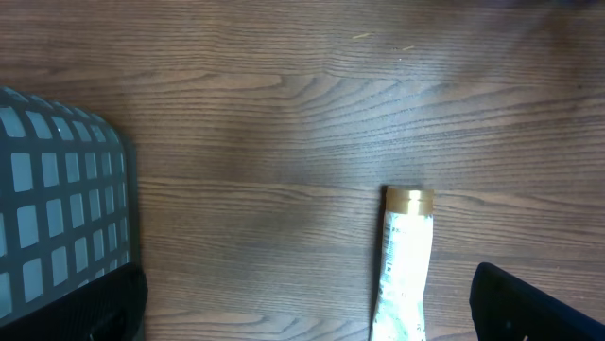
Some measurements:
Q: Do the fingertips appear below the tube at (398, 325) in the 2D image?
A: no
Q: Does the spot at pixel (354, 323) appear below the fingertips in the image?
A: yes
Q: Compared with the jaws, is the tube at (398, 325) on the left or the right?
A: right
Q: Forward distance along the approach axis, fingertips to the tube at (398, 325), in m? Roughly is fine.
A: about 0.15 m
